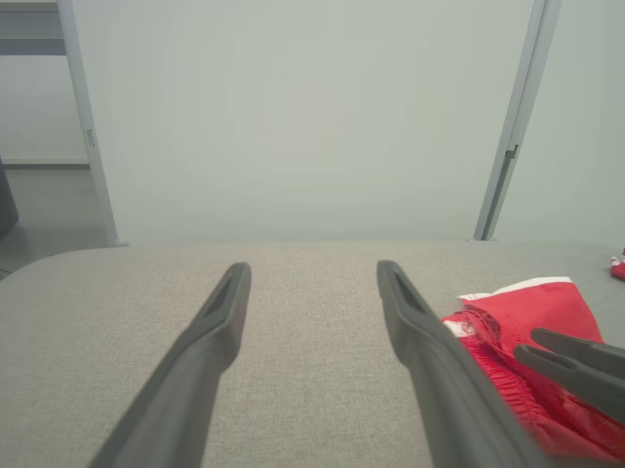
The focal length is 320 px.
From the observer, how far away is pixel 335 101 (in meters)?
0.73

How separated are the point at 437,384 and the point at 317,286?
0.33 metres

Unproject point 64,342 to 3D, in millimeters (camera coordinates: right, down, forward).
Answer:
(-229, 100, 289)

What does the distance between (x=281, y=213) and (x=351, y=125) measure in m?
0.27

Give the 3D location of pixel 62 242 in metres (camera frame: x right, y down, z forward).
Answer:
(-1.154, 0.038, 1.469)

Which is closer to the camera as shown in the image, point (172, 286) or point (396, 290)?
point (396, 290)

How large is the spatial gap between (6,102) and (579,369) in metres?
3.19

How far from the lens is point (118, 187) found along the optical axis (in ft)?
2.45

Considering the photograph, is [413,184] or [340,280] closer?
[340,280]

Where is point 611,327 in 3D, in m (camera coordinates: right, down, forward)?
(0.330, 0.103, 0.331)

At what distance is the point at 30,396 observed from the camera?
0.23 metres

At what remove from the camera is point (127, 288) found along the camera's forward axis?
0.37 meters

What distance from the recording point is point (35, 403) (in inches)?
9.01

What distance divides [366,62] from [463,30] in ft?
0.75

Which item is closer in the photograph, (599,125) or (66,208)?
(599,125)

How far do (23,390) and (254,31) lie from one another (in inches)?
27.19

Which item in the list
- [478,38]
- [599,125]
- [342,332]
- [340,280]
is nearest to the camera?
[342,332]

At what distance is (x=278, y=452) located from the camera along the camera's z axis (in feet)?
0.68

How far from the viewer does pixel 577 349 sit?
202mm

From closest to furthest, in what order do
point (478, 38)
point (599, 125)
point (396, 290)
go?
point (396, 290)
point (478, 38)
point (599, 125)

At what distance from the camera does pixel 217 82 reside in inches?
27.23

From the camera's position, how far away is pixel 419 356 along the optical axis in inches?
2.81

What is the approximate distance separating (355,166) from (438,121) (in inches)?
8.94
